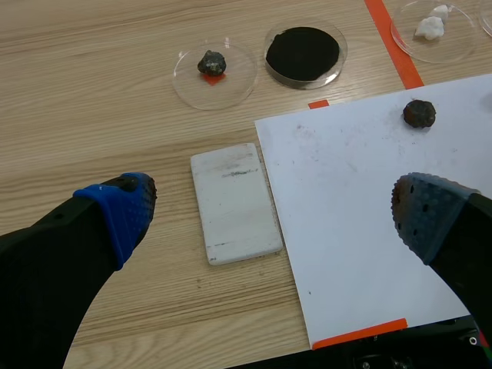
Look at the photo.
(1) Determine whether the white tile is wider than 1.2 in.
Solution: Yes.
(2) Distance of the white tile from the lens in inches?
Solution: About 10.3 in from the camera.
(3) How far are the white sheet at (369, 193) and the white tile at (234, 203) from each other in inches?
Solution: My estimate is 4.7 in.
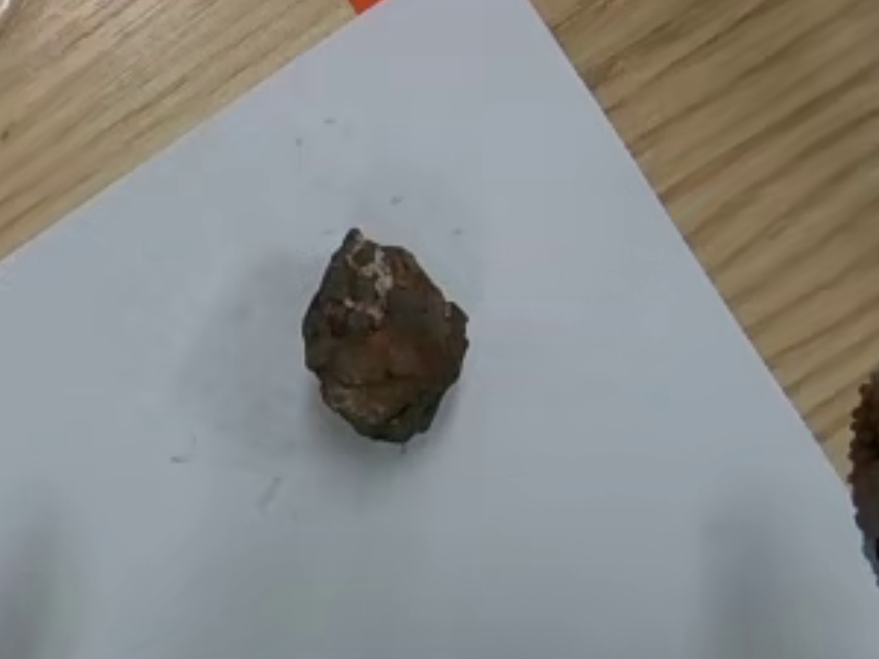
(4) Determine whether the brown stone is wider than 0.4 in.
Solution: Yes.
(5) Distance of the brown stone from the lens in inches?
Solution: About 5.6 in from the camera.
